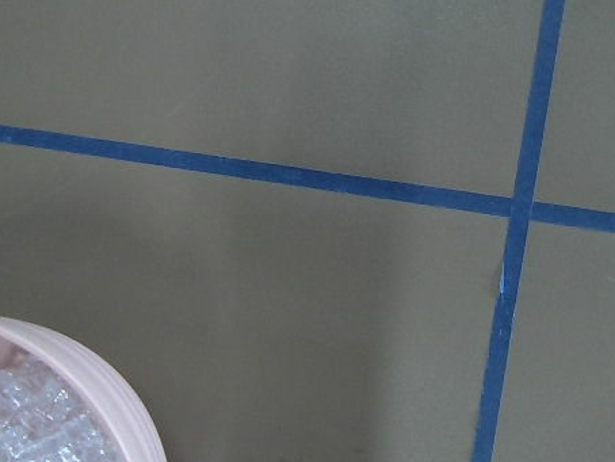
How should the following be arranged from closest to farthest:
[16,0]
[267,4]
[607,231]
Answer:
[607,231] → [267,4] → [16,0]

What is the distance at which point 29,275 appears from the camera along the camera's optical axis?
0.368m

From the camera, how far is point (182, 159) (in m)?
0.352

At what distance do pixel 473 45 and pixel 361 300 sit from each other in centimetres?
14.8

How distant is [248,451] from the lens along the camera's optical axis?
0.349 m

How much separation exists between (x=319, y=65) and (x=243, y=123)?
0.172ft

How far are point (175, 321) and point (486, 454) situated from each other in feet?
0.597

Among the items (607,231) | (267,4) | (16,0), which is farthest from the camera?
(16,0)

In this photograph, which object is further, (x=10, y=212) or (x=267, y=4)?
(x=10, y=212)

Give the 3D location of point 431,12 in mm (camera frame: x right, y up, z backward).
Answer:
(66, 116, -328)

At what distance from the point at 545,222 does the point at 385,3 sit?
144 mm

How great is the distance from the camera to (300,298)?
34.3cm

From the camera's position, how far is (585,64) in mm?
316

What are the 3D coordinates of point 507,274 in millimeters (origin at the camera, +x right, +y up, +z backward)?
(104, -23, -324)

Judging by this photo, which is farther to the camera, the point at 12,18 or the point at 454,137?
the point at 12,18

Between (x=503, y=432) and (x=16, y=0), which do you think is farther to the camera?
(x=16, y=0)

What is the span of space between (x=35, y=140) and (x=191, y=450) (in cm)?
19.8

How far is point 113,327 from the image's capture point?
36.0cm

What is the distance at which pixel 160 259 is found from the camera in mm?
355

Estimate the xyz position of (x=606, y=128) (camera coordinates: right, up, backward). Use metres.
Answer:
(0.153, 0.053, -0.315)

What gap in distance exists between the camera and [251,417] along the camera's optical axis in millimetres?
348

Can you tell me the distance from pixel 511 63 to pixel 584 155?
0.200ft

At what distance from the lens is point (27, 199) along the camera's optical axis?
1.207 feet
